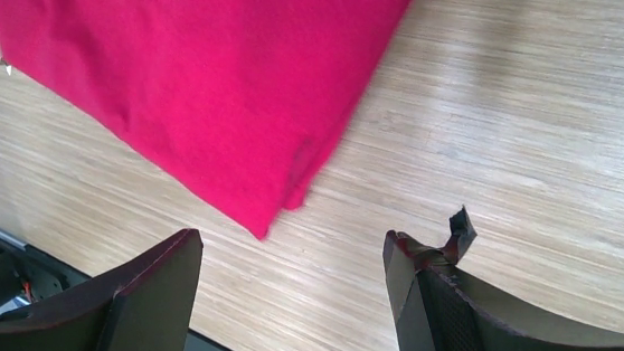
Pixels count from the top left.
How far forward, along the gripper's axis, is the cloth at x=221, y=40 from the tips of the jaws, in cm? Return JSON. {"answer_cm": 11.9}
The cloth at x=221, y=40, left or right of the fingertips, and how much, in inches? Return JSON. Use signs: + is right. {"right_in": -1.5}
